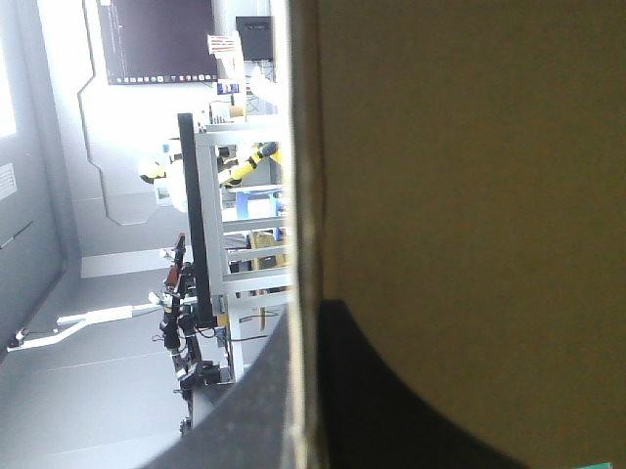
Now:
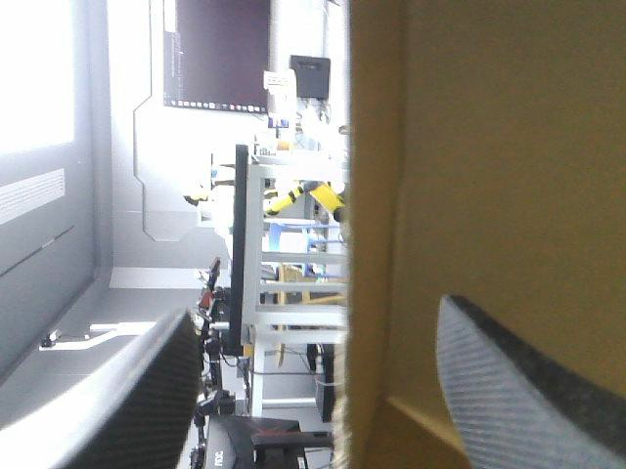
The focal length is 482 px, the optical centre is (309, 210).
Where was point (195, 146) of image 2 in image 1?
[148, 123]
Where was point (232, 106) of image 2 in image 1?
[181, 78]
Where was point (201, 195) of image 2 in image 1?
[158, 173]
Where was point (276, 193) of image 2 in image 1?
[236, 162]
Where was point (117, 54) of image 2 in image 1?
[51, 34]
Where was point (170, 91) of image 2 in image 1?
[114, 68]
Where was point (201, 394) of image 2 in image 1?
[181, 369]
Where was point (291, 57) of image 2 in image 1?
[237, 18]
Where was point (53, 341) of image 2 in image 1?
[20, 340]
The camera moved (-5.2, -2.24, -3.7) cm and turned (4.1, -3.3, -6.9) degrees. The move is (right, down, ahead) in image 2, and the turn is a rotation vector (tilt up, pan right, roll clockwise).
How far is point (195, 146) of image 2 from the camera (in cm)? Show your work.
Same point in image 1: (148, 123)
Lens distortion: small
Without the rotation = (148, 123) rotated by (-4.1, 3.3, 6.9) degrees = (189, 143)
Disparity in x = 189 - 195 = -6 px, too small to triangulate
Depth by eye ≈ 588.5 cm
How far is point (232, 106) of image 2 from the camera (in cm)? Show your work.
Same point in image 1: (181, 78)
Lens distortion: small
Without the rotation = (181, 78) rotated by (-4.1, 3.3, 6.9) degrees = (226, 104)
Disparity in x = 226 - 232 = -6 px, too small to triangulate
Depth by eye ≈ 582.5 cm
